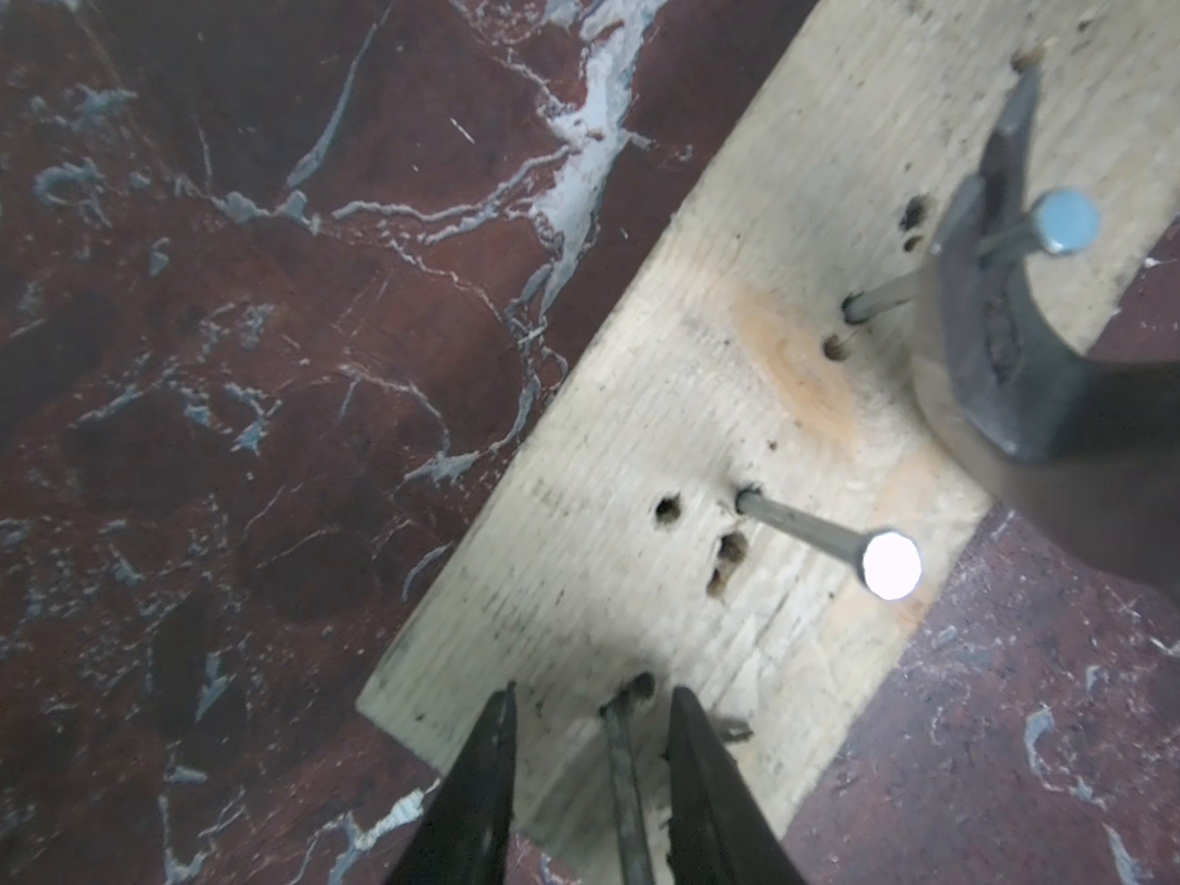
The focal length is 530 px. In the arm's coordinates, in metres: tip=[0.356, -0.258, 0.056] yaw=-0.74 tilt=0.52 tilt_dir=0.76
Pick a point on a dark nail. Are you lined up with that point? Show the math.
Dark nail: at (626, 765)
Going straight down, the gripper lands at: (591, 700)
Gap right in the image ≈ 0.005 m
Gap up in the image ≈ -0.004 m
Image right, in the arm's axes = (cos(yaw), sin(yaw)) = (cos(-0.74), sin(-0.74)) = (0.738, -0.674)
Image up, in the arm's axes = (-sin(yaw), cos(yaw)) = (0.674, 0.738)
Move = gap right · image right + gap up · image up = 0.005 · (0.738, -0.674) + (-0.004) · (0.674, 0.738) = (0.001, -0.006) m
Goal = tip + move = (0.356, -0.258) + (0.001, -0.006) = (0.357, -0.264) m
Distance to move = √(0.001² + (-0.006)²) = 0.006 m
Lined up (within 0.02 m)? 0.006 < 0.02, so yes
